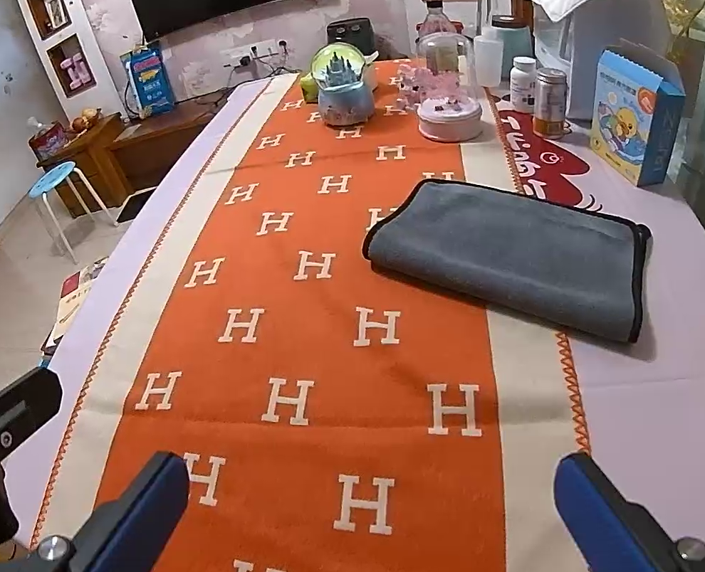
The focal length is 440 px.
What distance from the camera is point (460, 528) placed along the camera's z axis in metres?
0.277

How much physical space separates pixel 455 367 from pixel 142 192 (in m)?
2.574

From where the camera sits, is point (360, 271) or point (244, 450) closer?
point (244, 450)

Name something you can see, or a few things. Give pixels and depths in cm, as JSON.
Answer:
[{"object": "desk", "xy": [683, 401], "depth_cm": 30.1}, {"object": "gray towel", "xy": [505, 259], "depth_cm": 43.6}, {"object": "orange runner", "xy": [313, 337], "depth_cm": 43.0}]

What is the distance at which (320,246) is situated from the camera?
1.734 ft

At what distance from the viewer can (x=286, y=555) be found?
28.4cm

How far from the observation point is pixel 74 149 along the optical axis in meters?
2.098

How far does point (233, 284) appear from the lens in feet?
1.679

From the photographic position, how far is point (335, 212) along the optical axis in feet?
1.878

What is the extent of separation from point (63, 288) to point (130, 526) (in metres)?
1.079

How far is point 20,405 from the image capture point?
4.50 inches

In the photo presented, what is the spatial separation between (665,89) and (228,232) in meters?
0.627

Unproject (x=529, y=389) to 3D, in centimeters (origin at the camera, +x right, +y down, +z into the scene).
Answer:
(15.2, 8.7, 34.6)

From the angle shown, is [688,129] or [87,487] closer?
[87,487]

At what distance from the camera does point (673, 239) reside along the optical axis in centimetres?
44.1

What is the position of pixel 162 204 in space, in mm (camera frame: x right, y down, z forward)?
(-330, -147, 699)

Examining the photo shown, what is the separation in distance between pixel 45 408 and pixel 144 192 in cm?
266.3

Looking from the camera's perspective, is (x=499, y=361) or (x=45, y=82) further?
(x=45, y=82)
